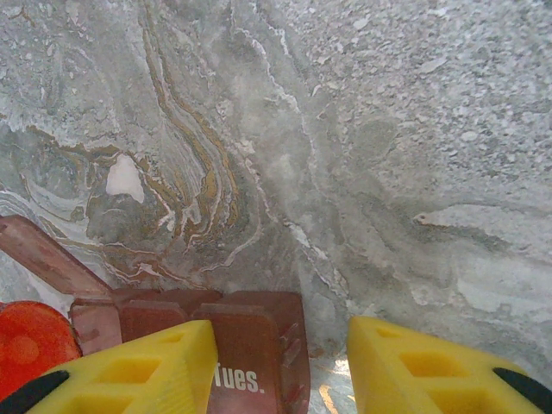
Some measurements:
distance camera to the spot at pixel <423, 304> - 91 mm
distance camera to the spot at pixel <391, 324> - 84 mm
distance camera to the containers at <251, 331> - 89 mm
distance camera to the spot at pixel <21, 37> - 156 mm
distance camera to the spot at pixel <218, 149> - 115 mm
distance camera to the spot at pixel <529, 267> - 80 mm
